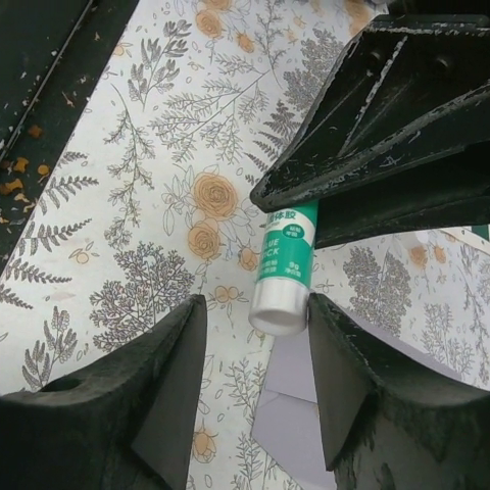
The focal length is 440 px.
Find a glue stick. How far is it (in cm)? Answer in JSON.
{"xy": [280, 303], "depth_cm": 14.1}
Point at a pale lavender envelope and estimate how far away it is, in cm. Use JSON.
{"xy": [285, 431], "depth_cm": 32.1}
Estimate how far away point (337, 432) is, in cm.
9.2
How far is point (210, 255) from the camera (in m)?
0.34
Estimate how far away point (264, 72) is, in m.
0.43
